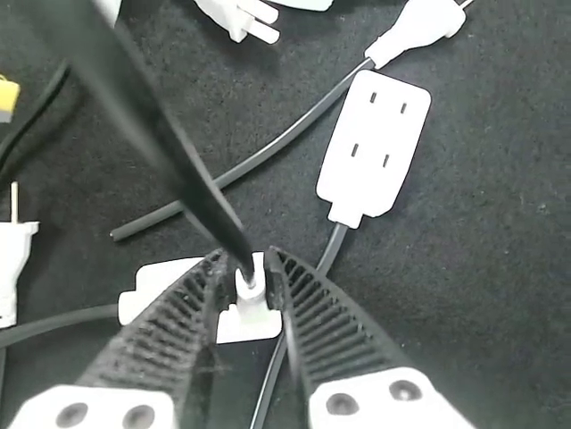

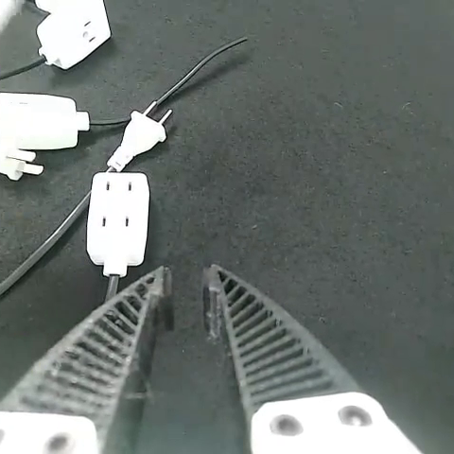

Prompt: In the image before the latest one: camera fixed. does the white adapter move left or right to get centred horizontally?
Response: left

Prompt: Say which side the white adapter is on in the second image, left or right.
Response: left

